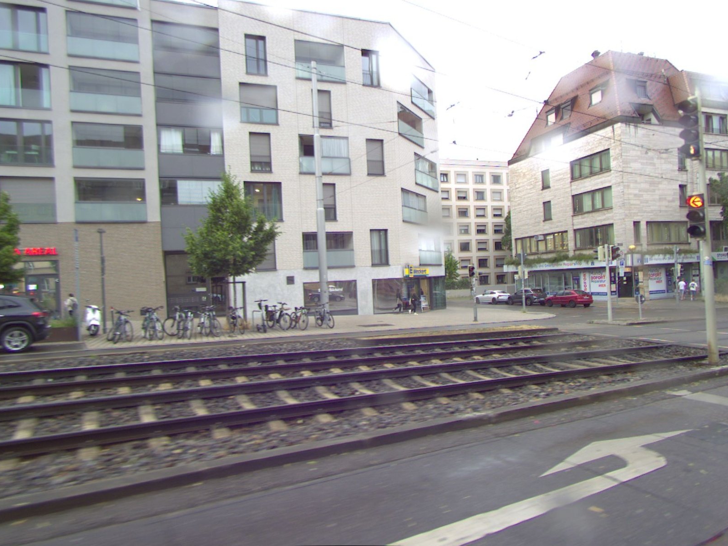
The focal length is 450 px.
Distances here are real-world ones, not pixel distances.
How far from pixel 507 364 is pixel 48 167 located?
81.3 ft

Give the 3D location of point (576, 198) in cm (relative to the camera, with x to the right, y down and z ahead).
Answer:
(2250, -763, 4823)

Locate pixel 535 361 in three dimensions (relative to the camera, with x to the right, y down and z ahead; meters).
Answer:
(3.70, 1.85, 9.80)

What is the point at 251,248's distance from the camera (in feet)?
60.1

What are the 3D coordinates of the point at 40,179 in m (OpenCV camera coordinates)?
(-17.00, -4.68, 23.02)

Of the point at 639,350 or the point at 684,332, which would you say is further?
the point at 684,332

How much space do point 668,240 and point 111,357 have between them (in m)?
45.2

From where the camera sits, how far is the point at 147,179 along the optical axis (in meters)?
24.6

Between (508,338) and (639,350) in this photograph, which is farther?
(508,338)

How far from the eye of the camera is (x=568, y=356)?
1049cm

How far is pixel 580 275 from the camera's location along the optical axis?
42845mm

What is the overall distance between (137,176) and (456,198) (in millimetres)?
58355

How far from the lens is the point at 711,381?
6929mm

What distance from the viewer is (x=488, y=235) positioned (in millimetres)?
77301

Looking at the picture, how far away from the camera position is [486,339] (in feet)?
44.8

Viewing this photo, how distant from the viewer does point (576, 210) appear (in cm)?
4288

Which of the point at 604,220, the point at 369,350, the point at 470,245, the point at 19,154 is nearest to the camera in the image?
the point at 369,350

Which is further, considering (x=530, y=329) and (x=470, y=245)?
(x=470, y=245)

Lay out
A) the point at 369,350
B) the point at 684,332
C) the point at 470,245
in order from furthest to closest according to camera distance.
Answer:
1. the point at 470,245
2. the point at 684,332
3. the point at 369,350

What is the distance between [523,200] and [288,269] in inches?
1260

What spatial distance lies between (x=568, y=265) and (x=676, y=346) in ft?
112

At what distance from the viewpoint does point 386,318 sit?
22497 millimetres

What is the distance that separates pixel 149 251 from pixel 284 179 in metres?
8.79
